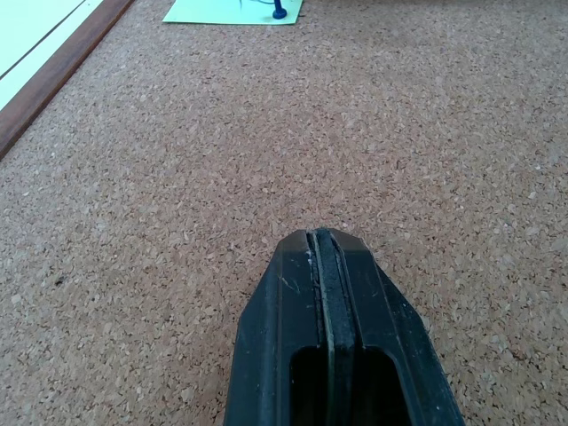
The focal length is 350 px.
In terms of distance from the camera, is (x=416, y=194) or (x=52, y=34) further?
(x=52, y=34)

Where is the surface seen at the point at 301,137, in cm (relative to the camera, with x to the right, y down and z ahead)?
(0.7, -2.9, 13.0)

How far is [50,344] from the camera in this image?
3.80 inches

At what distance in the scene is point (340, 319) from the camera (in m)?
0.063

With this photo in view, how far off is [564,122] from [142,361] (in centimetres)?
15.7

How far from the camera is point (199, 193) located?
0.120 meters

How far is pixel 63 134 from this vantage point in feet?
0.472

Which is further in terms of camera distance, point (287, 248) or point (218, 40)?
point (218, 40)

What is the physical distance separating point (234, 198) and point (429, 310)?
0.222 ft

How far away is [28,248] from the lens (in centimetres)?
11.5

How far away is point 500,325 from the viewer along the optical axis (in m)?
0.088

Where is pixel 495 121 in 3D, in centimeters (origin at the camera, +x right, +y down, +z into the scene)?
(7.7, -3.4, 12.5)

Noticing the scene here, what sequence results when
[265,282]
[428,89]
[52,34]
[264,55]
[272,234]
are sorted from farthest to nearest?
[52,34]
[264,55]
[428,89]
[272,234]
[265,282]

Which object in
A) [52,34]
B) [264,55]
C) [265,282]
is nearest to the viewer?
[265,282]

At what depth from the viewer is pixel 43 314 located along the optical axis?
101 mm

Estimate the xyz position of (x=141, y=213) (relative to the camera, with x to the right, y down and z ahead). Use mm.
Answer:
(-48, -1, 118)

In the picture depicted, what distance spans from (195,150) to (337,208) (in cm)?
5.8

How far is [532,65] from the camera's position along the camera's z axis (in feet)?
0.456

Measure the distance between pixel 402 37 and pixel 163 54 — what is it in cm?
11.2

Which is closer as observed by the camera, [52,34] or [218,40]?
[218,40]

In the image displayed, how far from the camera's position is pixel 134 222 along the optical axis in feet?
0.381

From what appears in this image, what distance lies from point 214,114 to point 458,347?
0.116m

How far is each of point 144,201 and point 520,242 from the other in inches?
4.66
